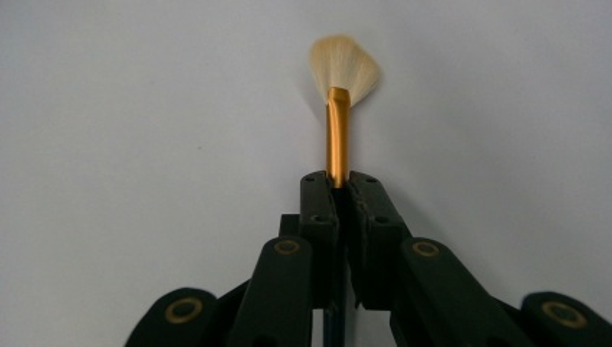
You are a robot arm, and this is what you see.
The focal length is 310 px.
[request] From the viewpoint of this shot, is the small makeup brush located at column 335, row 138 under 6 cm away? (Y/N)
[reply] N
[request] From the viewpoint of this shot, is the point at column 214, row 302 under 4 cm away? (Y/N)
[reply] N
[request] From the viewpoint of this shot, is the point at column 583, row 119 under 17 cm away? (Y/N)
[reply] Y
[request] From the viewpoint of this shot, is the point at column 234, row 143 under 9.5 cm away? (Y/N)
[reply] N
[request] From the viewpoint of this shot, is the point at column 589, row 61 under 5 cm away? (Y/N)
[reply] N
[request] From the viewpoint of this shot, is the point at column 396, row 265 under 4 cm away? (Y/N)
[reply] N
